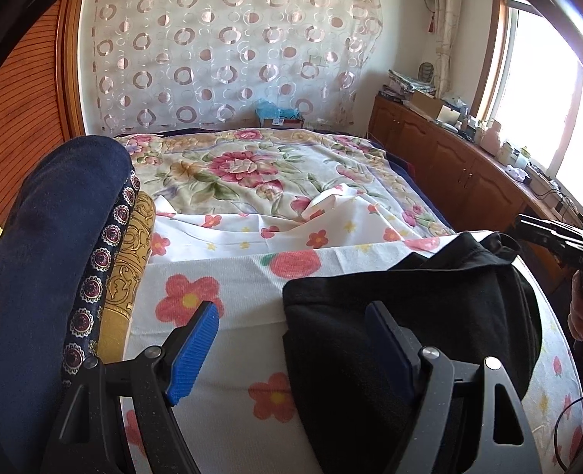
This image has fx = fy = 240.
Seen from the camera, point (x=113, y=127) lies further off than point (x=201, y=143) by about 36 cm.
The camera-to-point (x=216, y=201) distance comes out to 66 cm.
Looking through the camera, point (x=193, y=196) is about 67 cm away.
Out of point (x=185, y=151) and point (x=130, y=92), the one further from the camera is point (x=130, y=92).
